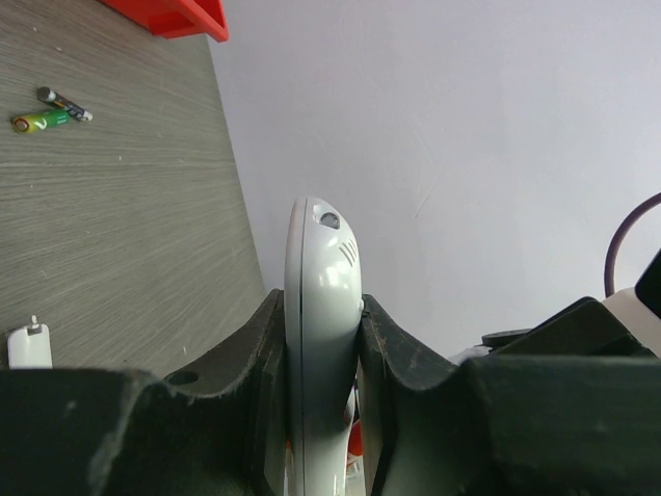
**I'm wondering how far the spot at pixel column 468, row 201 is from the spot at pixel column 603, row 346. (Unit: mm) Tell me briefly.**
Straight line: 605 millimetres.

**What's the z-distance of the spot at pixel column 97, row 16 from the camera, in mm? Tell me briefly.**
Roughly 365 millimetres from the viewpoint.

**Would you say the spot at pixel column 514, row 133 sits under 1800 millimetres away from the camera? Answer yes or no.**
Yes

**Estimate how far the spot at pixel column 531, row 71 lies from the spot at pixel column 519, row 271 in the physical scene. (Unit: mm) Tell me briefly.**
Somewhere around 360 millimetres.

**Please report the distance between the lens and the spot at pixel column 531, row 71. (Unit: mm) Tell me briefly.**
I'd say 706 millimetres.

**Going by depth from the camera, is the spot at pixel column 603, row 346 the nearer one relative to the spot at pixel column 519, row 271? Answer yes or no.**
Yes

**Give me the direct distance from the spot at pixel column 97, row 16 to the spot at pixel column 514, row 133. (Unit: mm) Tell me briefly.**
That's roughly 650 millimetres.

